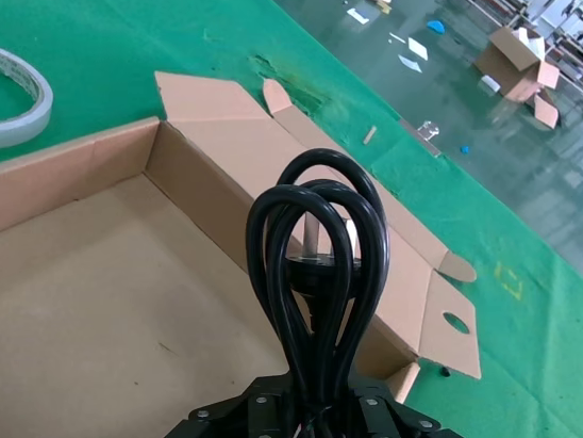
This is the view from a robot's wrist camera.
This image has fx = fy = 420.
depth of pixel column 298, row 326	13.0 cm
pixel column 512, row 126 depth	350.3 cm
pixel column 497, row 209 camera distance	57.3 cm
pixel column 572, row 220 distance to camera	293.5 cm
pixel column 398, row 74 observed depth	291.5 cm
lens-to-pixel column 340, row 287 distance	12.3 cm
